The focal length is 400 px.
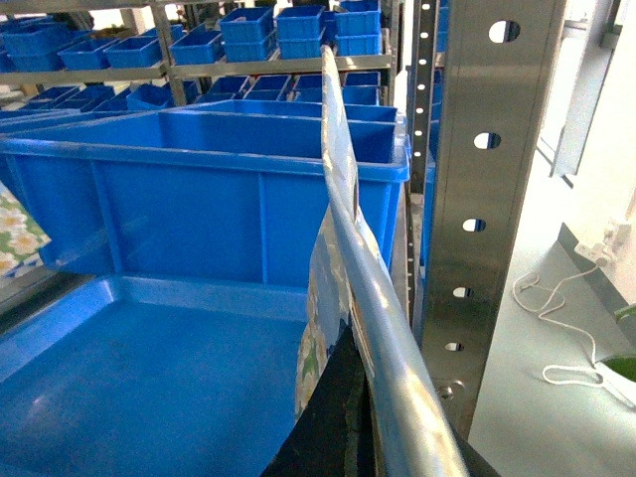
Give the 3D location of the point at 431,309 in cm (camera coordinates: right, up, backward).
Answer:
(7.1, -4.3, -27.1)

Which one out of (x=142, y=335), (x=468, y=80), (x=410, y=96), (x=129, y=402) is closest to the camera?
(x=468, y=80)

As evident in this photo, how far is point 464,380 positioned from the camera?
0.984 feet

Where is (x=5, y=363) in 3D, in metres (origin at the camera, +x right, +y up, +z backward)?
(-0.292, -0.106, -0.360)

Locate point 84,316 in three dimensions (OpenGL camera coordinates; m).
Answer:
(-0.268, -0.077, -0.439)

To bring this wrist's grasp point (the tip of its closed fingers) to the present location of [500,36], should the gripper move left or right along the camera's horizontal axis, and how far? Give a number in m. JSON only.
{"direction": "right", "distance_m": 0.072}

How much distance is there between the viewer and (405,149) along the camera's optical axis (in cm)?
45.6

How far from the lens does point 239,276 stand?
43.9 centimetres

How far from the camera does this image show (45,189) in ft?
1.46

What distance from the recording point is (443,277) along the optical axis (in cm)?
25.7

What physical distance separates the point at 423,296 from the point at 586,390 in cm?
115.1

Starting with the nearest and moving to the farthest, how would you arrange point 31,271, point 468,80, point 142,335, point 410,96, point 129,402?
point 468,80 < point 129,402 < point 142,335 < point 31,271 < point 410,96

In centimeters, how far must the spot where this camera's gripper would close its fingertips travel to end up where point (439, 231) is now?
15.3

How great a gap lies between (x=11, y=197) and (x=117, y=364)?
0.750 feet

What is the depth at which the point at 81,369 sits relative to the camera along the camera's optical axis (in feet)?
1.21

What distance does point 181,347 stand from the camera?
1.301 feet

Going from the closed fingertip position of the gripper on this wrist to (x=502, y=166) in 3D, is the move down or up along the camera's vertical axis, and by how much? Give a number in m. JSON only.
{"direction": "up", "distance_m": 0.066}

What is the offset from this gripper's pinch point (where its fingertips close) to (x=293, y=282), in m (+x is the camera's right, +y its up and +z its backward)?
(-0.045, -0.016, -0.327)

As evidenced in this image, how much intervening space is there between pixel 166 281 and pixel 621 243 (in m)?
1.39

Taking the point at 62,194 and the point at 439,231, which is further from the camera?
the point at 62,194

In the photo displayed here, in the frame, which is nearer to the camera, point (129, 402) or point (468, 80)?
point (468, 80)

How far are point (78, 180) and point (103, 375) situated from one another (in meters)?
0.21

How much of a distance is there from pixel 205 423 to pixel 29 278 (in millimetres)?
338

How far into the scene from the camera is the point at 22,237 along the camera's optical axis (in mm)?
436

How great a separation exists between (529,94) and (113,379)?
0.39m

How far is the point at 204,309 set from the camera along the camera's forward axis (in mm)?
455
